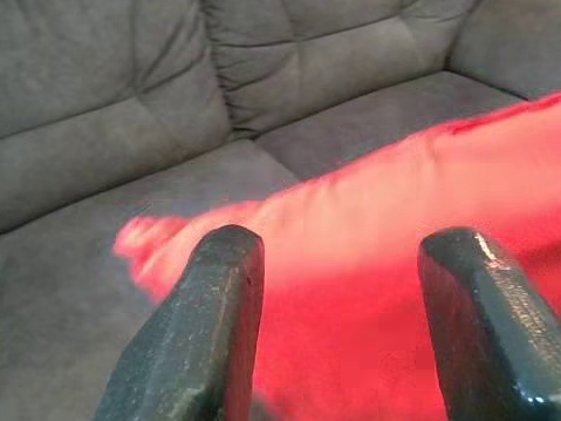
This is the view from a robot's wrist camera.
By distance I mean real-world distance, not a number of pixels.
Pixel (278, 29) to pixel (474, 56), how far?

approx. 39.6 cm

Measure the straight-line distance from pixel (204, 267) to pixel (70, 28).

approx. 69.1 cm

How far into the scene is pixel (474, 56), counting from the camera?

approx. 90.9 cm

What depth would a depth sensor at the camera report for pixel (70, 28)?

approx. 66.0 cm

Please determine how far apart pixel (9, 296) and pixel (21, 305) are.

approx. 2.9 cm

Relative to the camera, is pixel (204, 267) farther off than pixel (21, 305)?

no

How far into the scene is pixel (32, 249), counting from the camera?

approx. 64.0 cm

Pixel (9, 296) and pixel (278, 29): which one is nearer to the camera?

pixel (9, 296)

